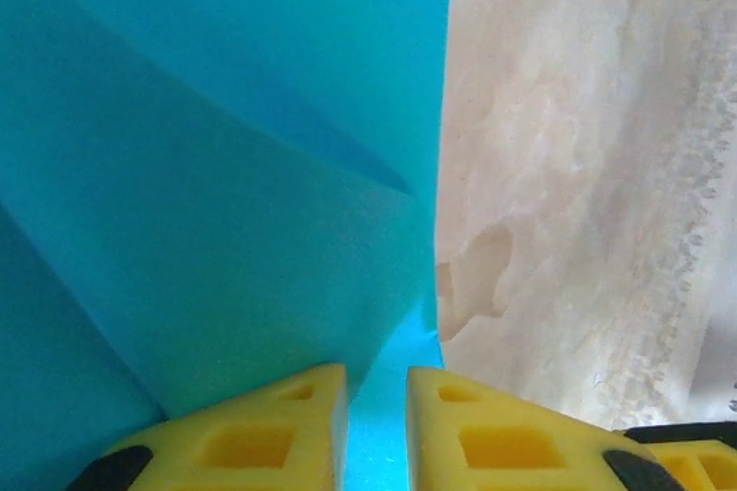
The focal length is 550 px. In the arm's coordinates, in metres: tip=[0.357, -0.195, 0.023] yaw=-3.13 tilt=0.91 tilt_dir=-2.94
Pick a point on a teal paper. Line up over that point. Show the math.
Teal paper: at (188, 45)
Spot straight below the gripper: (362, 385)
Gap right in the picture ~ -0.025 m
Gap up in the picture ~ 0.057 m
Picture right, in the arm's axes = (cos(yaw), sin(yaw)) = (cos(-3.13), sin(-3.13)) = (-1.000, -0.012)
Picture up, in the arm's axes = (-sin(yaw), cos(yaw)) = (0.012, -1.000)
Move = gap right * picture right + gap up * picture up = -0.025 * (-1.000, -0.012) + 0.057 * (0.012, -1.000) = (0.026, -0.057) m
New position = tip + move = (0.357, -0.195) + (0.026, -0.057) = (0.383, -0.252) m
Distance to move = sqrt(0.026**2 + (-0.057)**2) = 0.063 m
Lined up before moving (within 0.02 m)? 0.063 >= 0.02, so no
